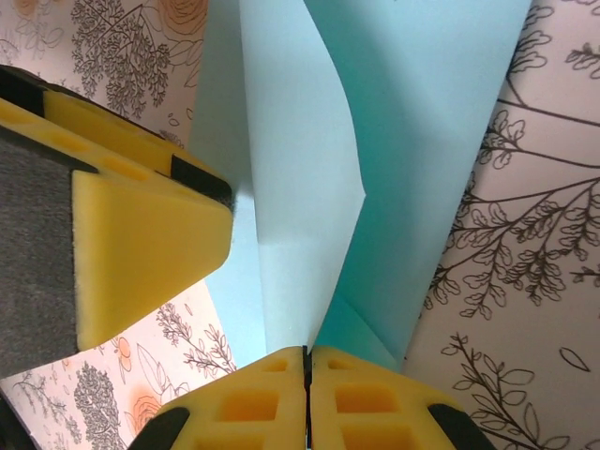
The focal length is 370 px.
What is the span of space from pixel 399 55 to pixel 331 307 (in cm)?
6.5

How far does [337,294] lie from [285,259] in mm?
18

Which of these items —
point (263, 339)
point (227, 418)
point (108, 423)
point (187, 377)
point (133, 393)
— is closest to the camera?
point (227, 418)

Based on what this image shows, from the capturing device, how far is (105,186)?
0.063 meters

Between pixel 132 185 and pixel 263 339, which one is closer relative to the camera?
pixel 132 185

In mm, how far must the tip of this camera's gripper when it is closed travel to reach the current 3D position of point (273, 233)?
34

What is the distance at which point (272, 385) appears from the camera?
0.071 m

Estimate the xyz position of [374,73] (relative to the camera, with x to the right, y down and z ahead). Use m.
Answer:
(0.018, -0.037, 0.089)

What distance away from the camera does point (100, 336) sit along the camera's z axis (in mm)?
70

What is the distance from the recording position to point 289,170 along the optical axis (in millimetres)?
89

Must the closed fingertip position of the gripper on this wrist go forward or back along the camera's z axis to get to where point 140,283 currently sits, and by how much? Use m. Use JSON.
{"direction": "back", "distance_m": 0.019}

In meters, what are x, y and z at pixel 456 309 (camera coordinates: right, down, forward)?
(0.036, 0.020, 0.085)

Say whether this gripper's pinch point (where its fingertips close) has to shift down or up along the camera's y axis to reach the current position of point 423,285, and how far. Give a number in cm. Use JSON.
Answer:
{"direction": "up", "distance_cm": 2.1}

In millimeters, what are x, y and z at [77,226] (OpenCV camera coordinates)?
(-39, 0, 63)

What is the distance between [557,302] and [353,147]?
5.2cm

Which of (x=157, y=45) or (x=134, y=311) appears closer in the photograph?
(x=134, y=311)

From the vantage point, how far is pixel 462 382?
8.6cm

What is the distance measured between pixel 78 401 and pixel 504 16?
0.280 metres

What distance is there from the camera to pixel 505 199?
76mm

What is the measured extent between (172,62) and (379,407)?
131 mm

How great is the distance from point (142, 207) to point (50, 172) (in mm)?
16

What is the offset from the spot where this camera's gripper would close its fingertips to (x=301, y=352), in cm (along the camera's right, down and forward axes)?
(-0.2, -0.6, -0.8)

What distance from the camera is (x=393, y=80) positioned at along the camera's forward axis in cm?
8.6

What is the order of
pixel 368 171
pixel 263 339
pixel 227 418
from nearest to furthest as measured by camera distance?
pixel 227 418
pixel 368 171
pixel 263 339

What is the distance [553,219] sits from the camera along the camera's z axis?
0.236 ft

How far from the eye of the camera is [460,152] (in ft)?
0.261

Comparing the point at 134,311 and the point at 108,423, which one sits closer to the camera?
the point at 134,311
